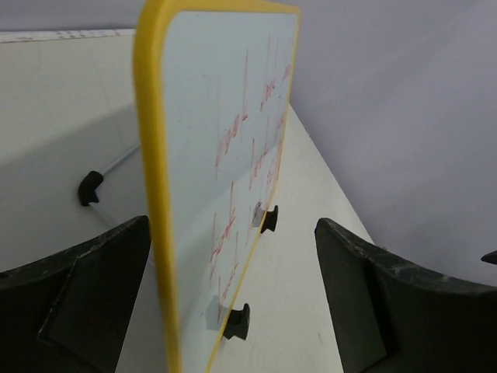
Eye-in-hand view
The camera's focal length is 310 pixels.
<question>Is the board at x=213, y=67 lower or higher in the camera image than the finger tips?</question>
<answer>higher</answer>
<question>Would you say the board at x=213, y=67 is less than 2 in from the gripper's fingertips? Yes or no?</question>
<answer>no</answer>
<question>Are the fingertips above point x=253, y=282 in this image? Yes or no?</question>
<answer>yes</answer>
